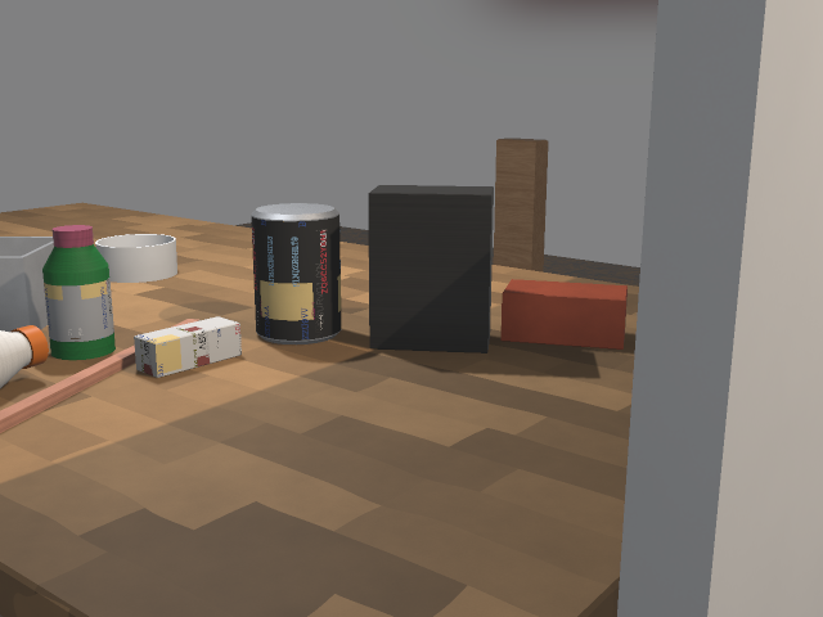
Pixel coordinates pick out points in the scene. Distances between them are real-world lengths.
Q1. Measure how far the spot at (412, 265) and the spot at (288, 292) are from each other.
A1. About 105 millimeters.

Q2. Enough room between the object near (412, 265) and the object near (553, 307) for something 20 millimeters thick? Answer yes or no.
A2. No.

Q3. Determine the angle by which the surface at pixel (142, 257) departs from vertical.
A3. About 0 degrees.

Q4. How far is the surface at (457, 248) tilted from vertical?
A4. About 0 degrees.

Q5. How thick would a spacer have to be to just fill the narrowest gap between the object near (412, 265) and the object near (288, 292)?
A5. About 31 millimeters.

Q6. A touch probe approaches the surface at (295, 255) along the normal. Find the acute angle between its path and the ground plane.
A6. About 0 degrees.

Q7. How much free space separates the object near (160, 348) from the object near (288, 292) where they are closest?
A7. About 36 millimeters.

